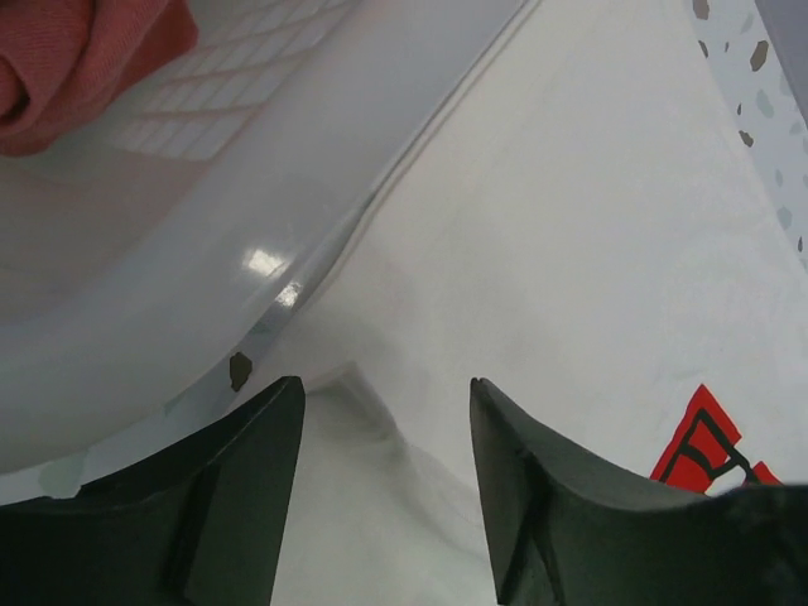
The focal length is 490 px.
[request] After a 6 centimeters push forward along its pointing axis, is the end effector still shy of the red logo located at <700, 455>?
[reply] no
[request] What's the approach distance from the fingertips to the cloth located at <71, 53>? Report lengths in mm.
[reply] approximately 16 millimeters
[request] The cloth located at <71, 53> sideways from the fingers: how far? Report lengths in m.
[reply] left 0.056 meters
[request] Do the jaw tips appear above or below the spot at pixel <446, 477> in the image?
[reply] above
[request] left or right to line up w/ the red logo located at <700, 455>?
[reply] right
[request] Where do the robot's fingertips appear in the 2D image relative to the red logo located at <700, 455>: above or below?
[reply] above
